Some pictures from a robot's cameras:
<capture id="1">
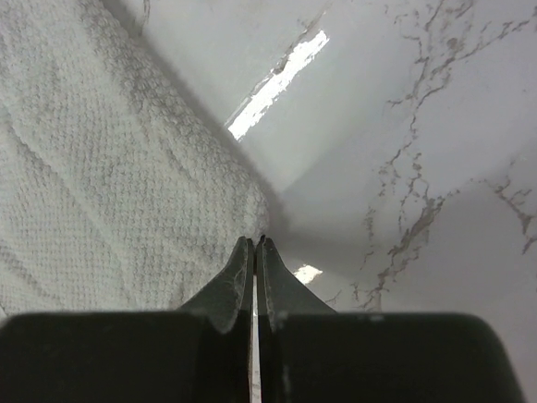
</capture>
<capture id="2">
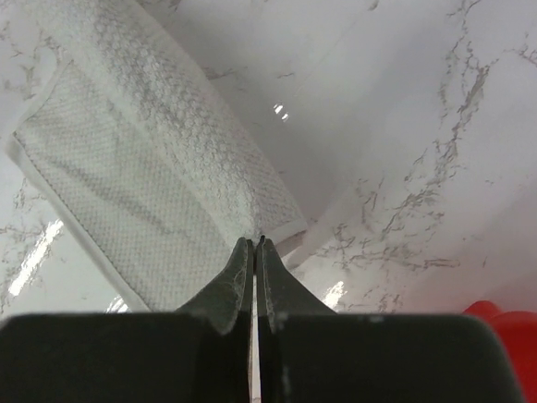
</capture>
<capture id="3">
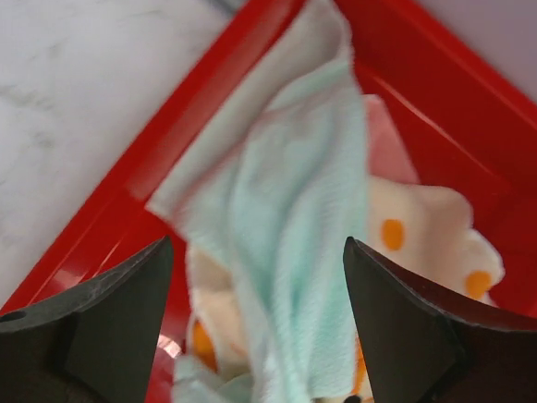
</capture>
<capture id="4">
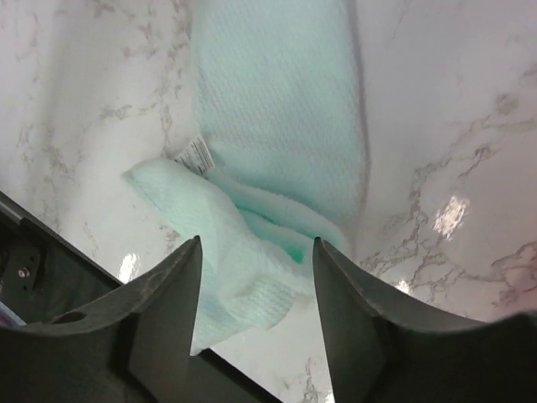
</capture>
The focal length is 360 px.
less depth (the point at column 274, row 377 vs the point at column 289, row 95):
the point at column 289, row 95
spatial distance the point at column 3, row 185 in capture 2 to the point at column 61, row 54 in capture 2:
132 millimetres
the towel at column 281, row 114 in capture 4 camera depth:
272 millimetres
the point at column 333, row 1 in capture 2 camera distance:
219 millimetres
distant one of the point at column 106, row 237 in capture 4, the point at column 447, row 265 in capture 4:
the point at column 106, row 237 in capture 4
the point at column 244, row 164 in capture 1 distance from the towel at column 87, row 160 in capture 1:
87 millimetres
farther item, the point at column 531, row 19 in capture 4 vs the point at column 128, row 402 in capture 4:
the point at column 531, row 19 in capture 4
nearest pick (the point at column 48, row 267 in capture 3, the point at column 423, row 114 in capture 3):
the point at column 48, row 267 in capture 3
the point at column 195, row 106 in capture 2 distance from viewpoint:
157 millimetres
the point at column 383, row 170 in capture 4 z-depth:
251 millimetres
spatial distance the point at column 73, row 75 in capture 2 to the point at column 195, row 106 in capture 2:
188 millimetres
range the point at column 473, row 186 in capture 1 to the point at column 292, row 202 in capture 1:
63 millimetres
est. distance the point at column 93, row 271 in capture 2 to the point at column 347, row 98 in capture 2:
239 millimetres
